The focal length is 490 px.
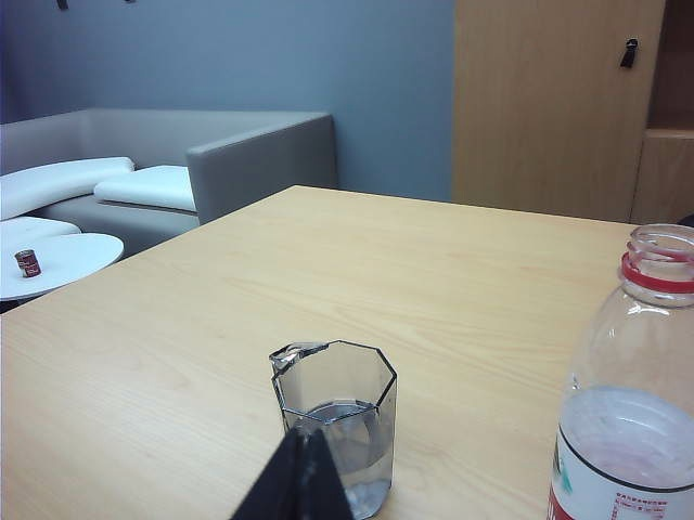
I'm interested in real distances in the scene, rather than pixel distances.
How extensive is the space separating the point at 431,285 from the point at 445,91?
1.423 m

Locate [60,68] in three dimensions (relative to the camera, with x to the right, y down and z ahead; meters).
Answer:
(-1.809, -1.172, 3.053)

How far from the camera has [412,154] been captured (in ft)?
6.699

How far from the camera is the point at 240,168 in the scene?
69.78 inches

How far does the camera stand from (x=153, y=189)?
6.664 feet

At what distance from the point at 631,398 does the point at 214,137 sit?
2427mm

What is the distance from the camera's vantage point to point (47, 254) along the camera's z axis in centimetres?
139.7

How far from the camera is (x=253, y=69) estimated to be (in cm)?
230.0

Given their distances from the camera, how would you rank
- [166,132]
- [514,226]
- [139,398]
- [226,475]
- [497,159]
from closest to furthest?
1. [226,475]
2. [139,398]
3. [514,226]
4. [497,159]
5. [166,132]

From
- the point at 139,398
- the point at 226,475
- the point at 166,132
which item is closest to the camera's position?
the point at 226,475

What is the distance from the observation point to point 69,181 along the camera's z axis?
2280 millimetres

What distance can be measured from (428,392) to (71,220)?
7.319 feet

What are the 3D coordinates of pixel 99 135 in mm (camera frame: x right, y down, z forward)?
(-1445, -698, 2821)

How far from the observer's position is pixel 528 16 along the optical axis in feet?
4.109

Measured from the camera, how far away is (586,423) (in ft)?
0.723

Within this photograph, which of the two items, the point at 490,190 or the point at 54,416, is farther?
the point at 490,190

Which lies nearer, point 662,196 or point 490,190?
point 662,196

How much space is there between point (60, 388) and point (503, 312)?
18.86 inches

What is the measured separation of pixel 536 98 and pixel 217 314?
1082 millimetres

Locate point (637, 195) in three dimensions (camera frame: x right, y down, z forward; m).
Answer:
(0.738, -0.164, 1.289)

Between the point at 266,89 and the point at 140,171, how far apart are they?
702 mm

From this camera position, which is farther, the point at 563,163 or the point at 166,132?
the point at 166,132

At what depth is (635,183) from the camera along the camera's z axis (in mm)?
1277
